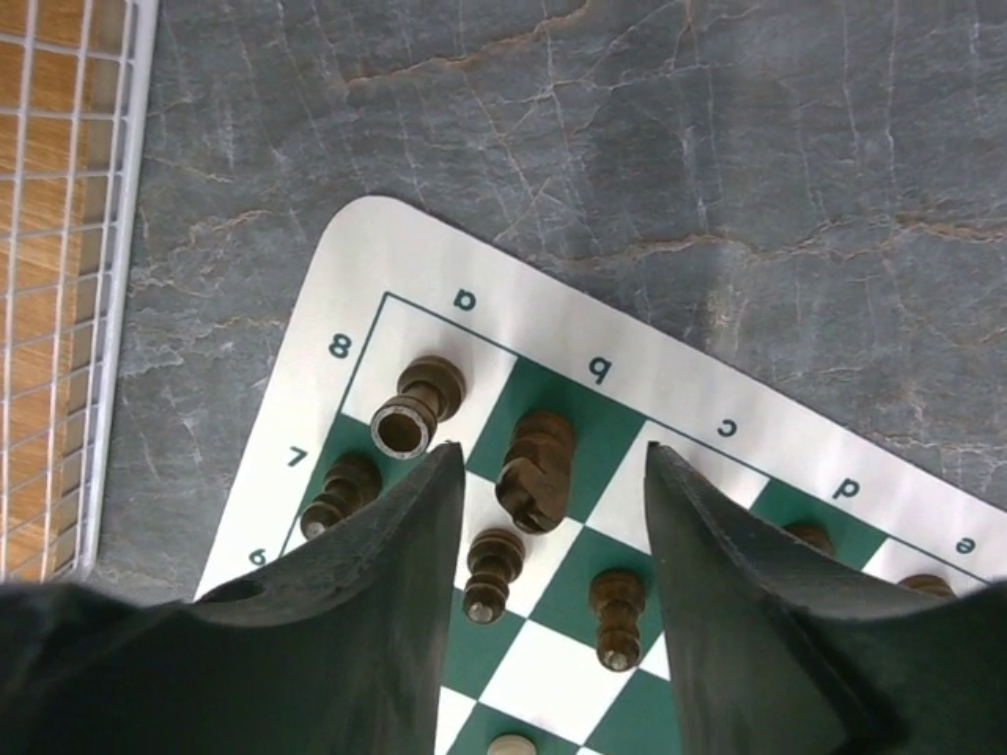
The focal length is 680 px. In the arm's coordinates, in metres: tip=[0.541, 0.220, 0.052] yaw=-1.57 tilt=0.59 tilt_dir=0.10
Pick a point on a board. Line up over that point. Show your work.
Board: pixel (414, 291)
Going straight down, the gripper lands at: (558, 426)
Offset right in the image ≈ -0.036 m
Offset up in the image ≈ 0.032 m
Image right, in the arm's axes = (cos(yaw), sin(yaw)) = (cos(-1.57), sin(-1.57)) = (0.001, -1.000)
Image up, in the arm's axes = (-sin(yaw), cos(yaw)) = (1.000, 0.001)
Move = offset right * image right + offset up * image up = -0.036 * (0.001, -1.000) + 0.032 * (1.000, 0.001) = (0.032, 0.036) m
Goal = tip + move = (0.541, 0.220) + (0.032, 0.036) = (0.573, 0.256) m
Length of the move = sqrt(0.032^2 + 0.036^2) = 0.048 m
Lined up before moving (within 0.02 m)? 0.048 >= 0.02, so no
